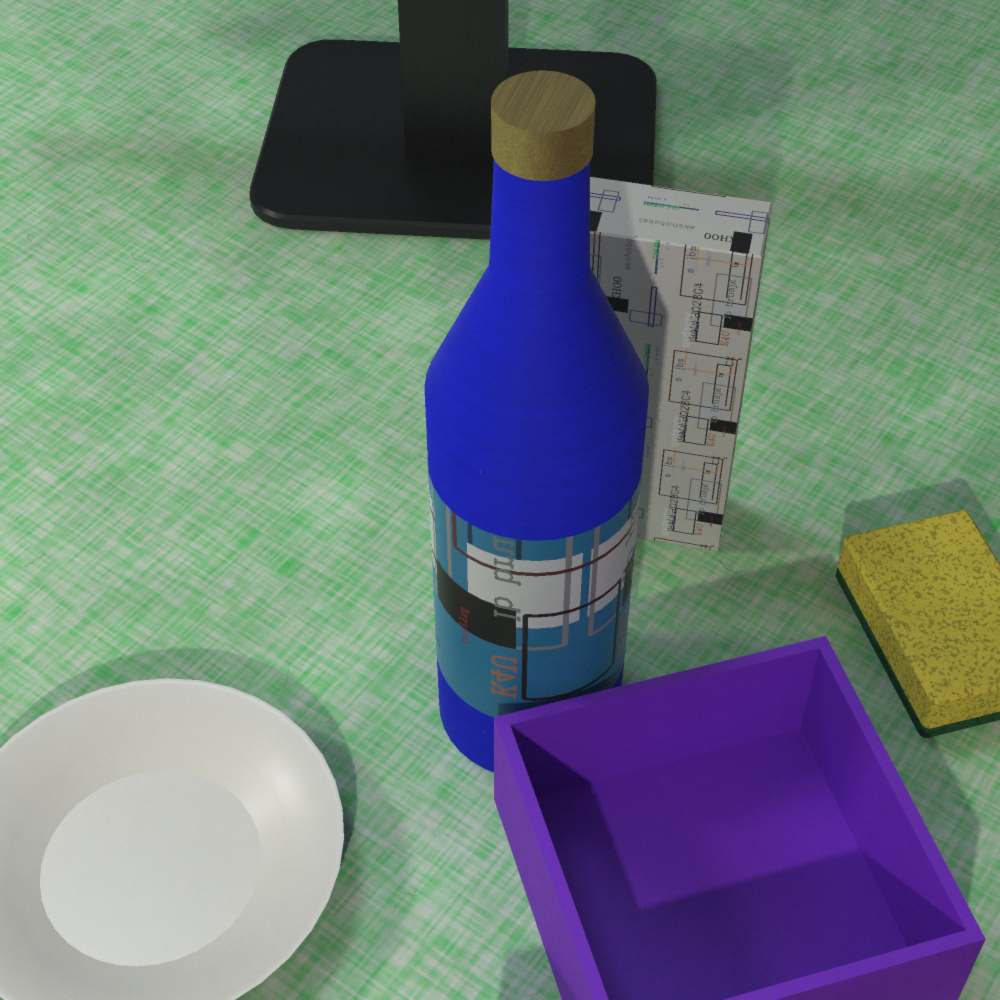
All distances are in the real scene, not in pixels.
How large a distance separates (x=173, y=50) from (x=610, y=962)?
0.643 metres

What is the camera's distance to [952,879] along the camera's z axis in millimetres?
593

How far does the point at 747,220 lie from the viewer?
25.65 inches

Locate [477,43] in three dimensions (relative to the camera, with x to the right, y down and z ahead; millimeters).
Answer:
(-12, -237, 882)

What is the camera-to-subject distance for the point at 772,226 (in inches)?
36.20

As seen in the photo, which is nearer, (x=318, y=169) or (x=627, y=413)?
(x=627, y=413)

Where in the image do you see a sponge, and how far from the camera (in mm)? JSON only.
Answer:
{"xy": [930, 616], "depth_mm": 708}

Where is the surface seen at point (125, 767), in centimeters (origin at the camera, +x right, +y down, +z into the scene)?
(-15.1, 10.8, 68.5)

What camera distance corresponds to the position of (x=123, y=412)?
82.6 centimetres

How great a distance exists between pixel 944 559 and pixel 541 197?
315 mm

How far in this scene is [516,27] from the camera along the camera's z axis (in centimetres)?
104.6

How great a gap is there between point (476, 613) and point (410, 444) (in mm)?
210

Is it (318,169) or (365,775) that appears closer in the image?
(365,775)

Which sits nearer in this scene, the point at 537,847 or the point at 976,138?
the point at 537,847

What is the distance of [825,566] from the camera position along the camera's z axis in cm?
76.2

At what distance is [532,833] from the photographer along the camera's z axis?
609 mm

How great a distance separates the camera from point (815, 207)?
0.930 m

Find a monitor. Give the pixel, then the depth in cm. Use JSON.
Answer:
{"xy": [442, 141], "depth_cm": 93.0}

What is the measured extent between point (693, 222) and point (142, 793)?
0.313 m
